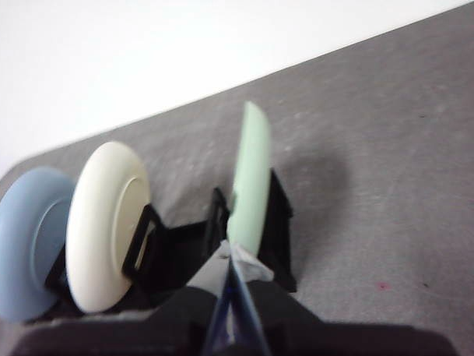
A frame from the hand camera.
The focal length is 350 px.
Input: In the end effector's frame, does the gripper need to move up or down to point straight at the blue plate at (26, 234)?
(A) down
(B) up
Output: (A)
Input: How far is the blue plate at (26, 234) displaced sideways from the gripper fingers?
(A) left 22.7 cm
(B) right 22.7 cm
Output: (A)
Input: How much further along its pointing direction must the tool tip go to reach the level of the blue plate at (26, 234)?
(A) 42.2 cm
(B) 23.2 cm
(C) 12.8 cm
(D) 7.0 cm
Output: (B)
